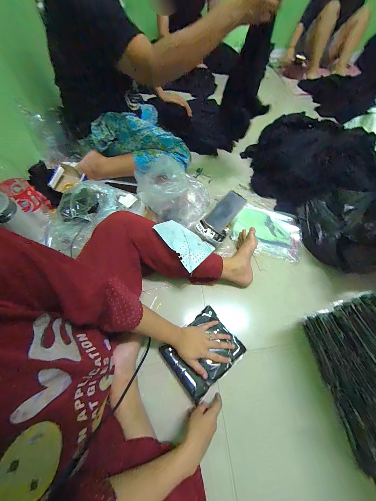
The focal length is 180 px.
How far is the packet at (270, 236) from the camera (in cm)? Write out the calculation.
Opposite edges: (230, 223), (301, 244)
Actual size ≈ 29.4 cm
Size in the image = √((301 − 230)² + (244 − 223)²) = 74 px
Distance from the camera = focal length × actual size ÷ size in the image = 180 × 29.4 ÷ 74 = 71.5 cm
